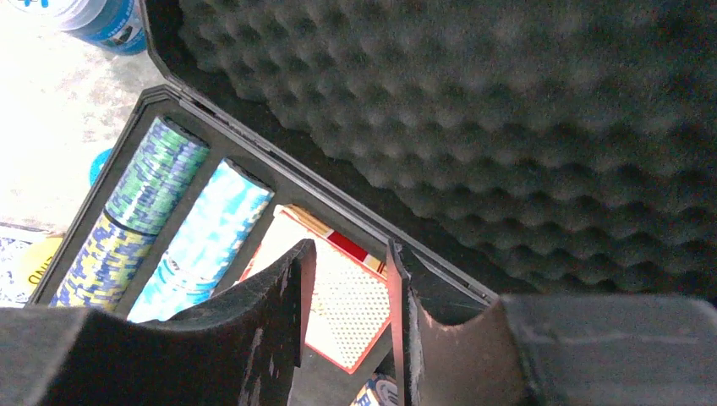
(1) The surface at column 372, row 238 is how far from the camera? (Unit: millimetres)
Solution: about 226 millimetres
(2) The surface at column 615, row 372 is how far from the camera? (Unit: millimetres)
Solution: about 30 millimetres
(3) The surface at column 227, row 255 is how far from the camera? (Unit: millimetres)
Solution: about 229 millimetres
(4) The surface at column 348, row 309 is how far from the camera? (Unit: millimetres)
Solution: about 221 millimetres
